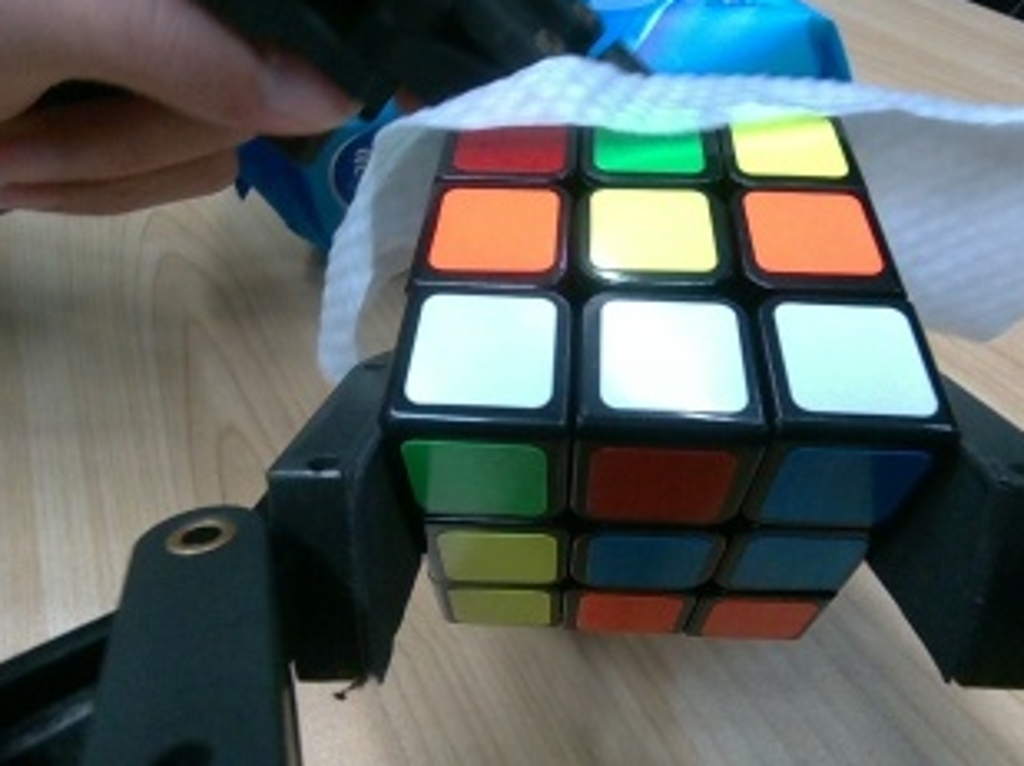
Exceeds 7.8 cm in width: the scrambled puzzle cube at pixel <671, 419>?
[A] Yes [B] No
[B]
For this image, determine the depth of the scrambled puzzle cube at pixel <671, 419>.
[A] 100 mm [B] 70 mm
[B]
